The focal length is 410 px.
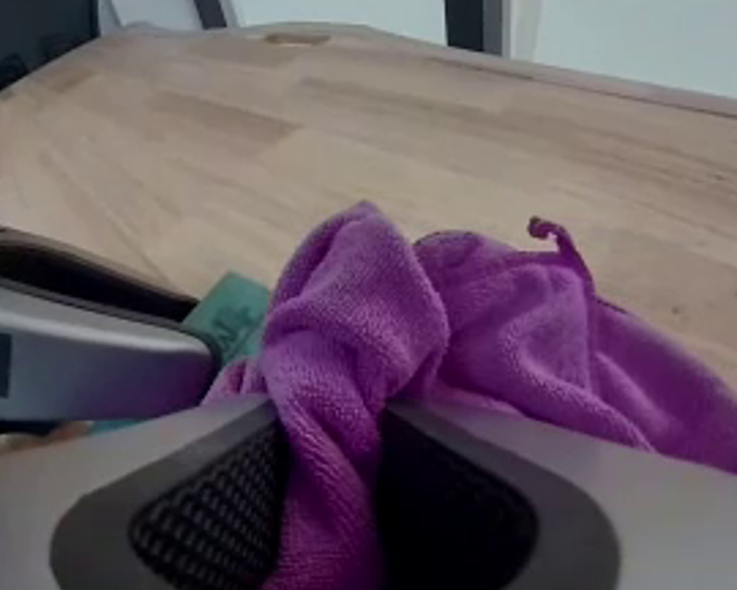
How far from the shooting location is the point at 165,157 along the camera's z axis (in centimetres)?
31.4

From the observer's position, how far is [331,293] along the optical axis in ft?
0.34

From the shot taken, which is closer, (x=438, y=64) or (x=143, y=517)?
(x=143, y=517)

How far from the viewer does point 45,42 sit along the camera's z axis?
725 mm

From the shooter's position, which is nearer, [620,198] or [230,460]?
[230,460]

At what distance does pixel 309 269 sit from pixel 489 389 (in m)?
0.06

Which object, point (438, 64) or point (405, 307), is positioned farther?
point (438, 64)

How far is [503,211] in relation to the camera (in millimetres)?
213

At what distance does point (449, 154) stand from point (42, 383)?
0.782 feet

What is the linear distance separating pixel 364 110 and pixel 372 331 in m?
0.25

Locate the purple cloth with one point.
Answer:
(560,342)

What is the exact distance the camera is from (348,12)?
77.6cm

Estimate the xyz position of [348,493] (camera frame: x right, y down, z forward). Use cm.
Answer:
(-0.5, 4.9, 10.1)

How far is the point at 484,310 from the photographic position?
0.12 metres

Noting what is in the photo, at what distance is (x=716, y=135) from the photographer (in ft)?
0.70

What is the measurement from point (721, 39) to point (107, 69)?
1.00 metres

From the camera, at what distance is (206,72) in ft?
1.42

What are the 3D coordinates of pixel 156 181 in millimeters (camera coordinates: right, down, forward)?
(-167, -84, 291)
